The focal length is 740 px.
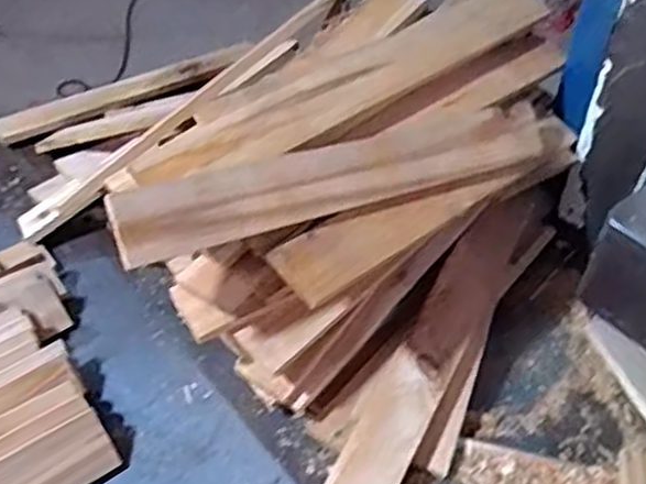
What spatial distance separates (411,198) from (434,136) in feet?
0.274

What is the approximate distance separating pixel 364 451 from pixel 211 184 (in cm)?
31.9

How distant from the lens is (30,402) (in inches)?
31.79

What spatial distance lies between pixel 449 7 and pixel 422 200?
28.3cm

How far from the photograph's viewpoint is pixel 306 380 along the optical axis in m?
0.799

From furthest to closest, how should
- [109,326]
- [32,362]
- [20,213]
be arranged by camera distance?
[20,213] → [109,326] → [32,362]

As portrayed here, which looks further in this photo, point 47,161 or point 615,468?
point 47,161

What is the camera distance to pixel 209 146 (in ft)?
2.385

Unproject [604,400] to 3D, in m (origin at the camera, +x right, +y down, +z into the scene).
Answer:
(0.332, 0.187, 0.866)

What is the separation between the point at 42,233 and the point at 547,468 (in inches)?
28.07

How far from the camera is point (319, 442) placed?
2.686 ft

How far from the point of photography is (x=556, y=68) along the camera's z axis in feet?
2.921

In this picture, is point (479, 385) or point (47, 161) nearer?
point (479, 385)

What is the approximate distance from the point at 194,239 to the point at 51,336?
30.9cm

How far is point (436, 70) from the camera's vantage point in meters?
0.829

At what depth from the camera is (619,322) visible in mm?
738

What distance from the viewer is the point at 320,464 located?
0.805 m

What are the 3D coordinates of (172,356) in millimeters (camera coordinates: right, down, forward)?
(-183, 140, 913)

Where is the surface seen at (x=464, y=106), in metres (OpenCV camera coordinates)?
(0.162, -0.155, 0.841)

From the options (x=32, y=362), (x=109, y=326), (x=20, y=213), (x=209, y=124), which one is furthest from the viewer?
(x=20, y=213)

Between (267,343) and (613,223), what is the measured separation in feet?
1.196

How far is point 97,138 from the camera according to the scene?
45.94 inches

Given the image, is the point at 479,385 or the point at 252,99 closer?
the point at 252,99
